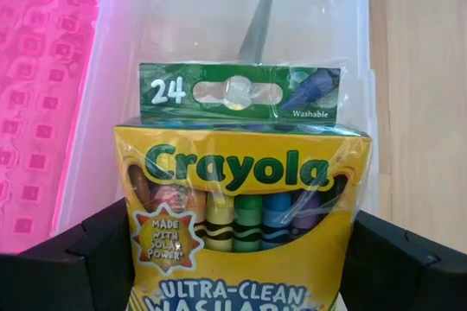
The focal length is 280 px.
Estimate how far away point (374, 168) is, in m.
0.158
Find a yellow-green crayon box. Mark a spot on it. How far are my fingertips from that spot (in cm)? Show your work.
Where the fingertips would meet: pixel (235, 207), depth ≈ 11.0 cm
Yellow-green crayon box: pixel (244, 178), depth ≈ 7.6 cm
Forward = object depth - fingertip depth = 7.6 - 11.0 = -3.4 cm
Right of the fingertips ≈ -0.1 cm
Down from the fingertips ≈ -1.4 cm
Distance = sqrt(forward^2 + right^2 + down^2) = sqrt((-3.4)^2 + (-0.1)^2 + (-1.4)^2) = 3.7 cm
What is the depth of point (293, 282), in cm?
8.2
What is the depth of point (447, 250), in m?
0.063
